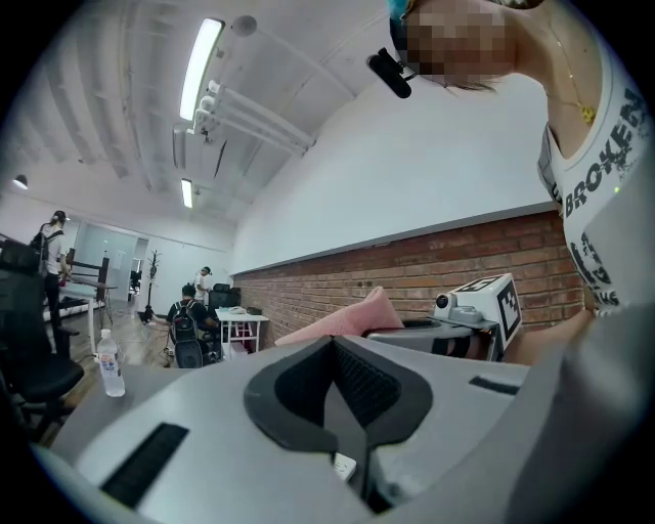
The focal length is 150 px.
- From where this photo was taken, how far away is the spot at [238, 274]?
- Approximately 12.3 ft
- does the camera sit more than 20 ft from the spot at [255, 282]
- No
- camera to the spot at [313, 211] distance pls
- Approximately 4.4 ft
